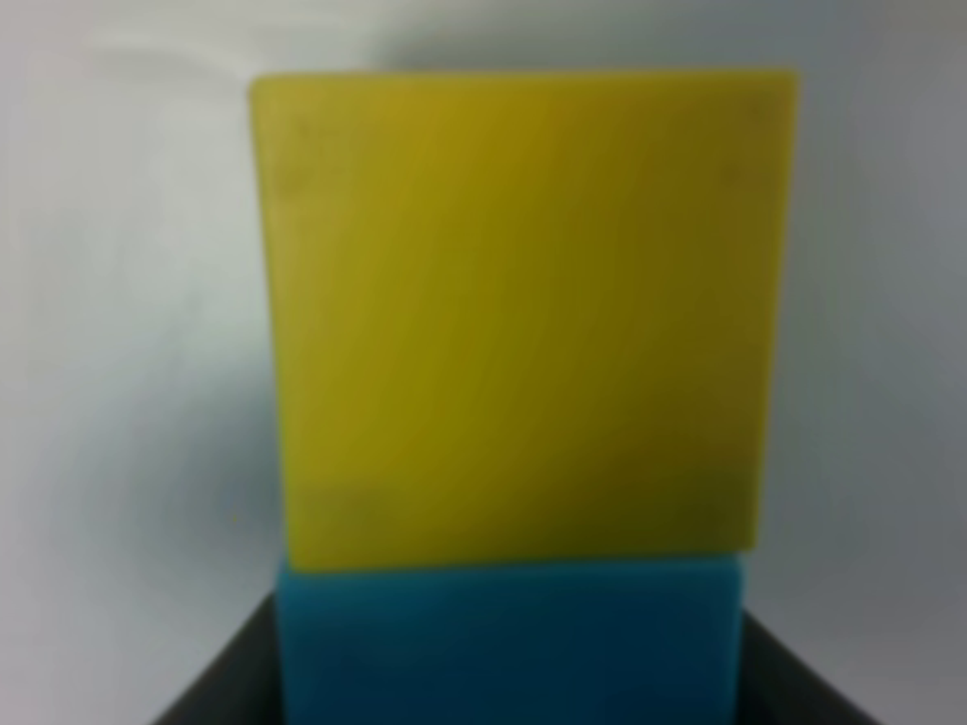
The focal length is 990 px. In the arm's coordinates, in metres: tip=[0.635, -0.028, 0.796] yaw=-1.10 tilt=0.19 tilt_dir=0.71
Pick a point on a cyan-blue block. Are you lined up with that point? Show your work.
Cyan-blue block: at (511, 668)
Going straight down, the gripper lands at: (469, 639)
Error right in the picture ~ 0.004 m
Error up in the picture ~ 0.007 m (measured parallel to the ground, though from here the point appears below the landing spot)
Picture right, in the arm's axes = (cos(yaw), sin(yaw)) = (cos(-1.10), sin(-1.10)) = (0.454, -0.891)
Picture up, in the arm's axes = (-sin(yaw), cos(yaw)) = (0.891, 0.454)
Move = error right * picture right + error up * picture up = 0.004 * (0.454, -0.891) + 0.007 * (0.891, 0.454) = (0.008, 0.000) m
Target = tip + move = (0.635, -0.028) + (0.008, 0.000) = (0.643, -0.028) m
Length of the move = sqrt(0.008**2 + 0.000**2) = 0.008 m
Lined up (within 0.02 m)? 0.008 < 0.02, so yes
